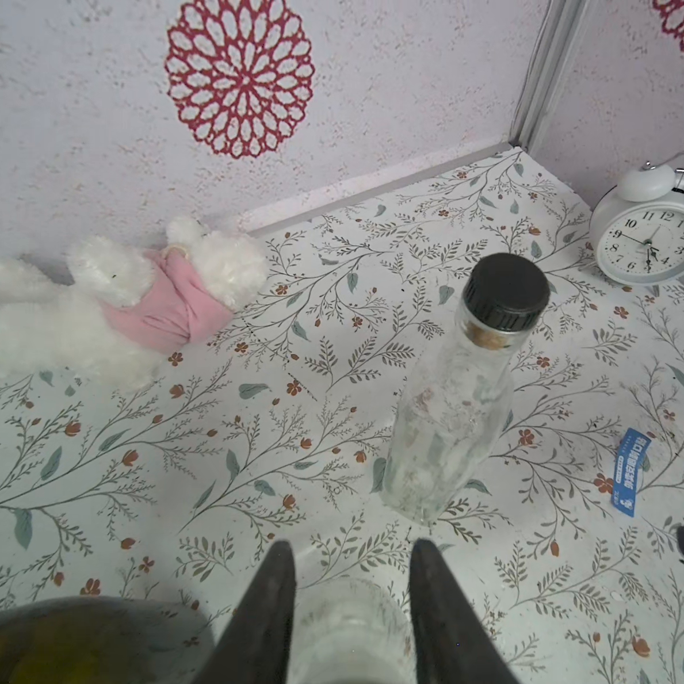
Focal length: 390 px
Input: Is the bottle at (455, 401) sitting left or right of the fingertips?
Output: The answer is right.
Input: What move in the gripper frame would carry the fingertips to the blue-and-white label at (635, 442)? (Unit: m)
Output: Shift 0.264 meters right, 0.157 meters down and 0.223 meters forward.
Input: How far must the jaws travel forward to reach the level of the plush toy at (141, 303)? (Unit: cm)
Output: Looks like 24.8 centimeters.
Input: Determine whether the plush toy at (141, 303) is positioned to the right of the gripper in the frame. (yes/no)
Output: No
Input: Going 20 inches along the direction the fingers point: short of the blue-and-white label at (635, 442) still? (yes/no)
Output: No
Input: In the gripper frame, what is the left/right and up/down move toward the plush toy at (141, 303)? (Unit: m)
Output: Aligning the claw with the plush toy at (141, 303) in gripper coordinates takes 0.186 meters left and 0.035 meters down.
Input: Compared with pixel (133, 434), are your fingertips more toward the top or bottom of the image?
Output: The fingertips are nearer the bottom of the image than pixel (133, 434).
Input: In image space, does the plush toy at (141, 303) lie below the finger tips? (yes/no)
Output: No.
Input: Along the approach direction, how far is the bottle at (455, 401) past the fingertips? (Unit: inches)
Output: 3.7 inches forward.
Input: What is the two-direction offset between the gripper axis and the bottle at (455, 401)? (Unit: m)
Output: The sideways and vertical offset from the gripper's axis to the bottle at (455, 401) is 0.048 meters right and 0.023 meters down.
